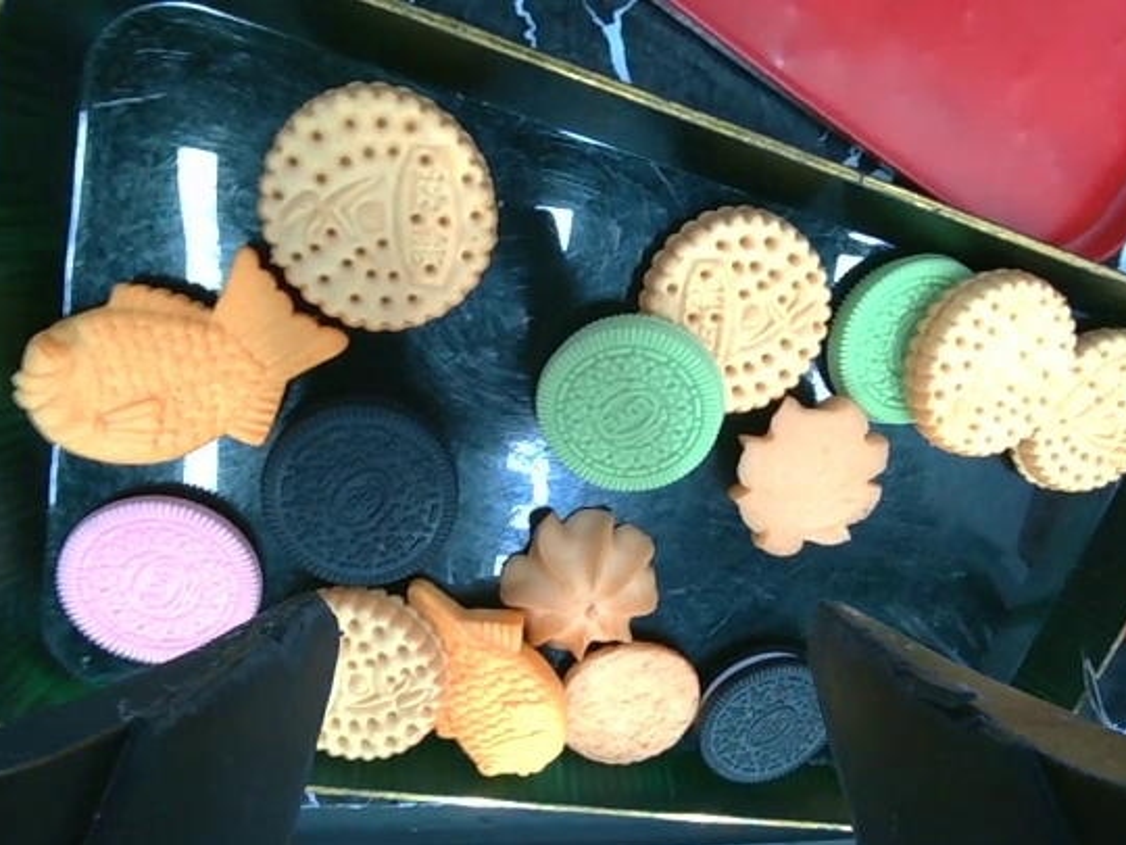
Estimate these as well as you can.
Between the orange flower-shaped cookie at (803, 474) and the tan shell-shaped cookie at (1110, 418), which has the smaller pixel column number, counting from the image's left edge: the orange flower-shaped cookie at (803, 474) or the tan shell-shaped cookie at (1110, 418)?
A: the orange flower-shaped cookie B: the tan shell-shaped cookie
A
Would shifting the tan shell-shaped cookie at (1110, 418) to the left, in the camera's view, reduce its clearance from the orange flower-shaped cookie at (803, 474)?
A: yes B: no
A
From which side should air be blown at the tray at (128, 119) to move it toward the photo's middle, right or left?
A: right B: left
B
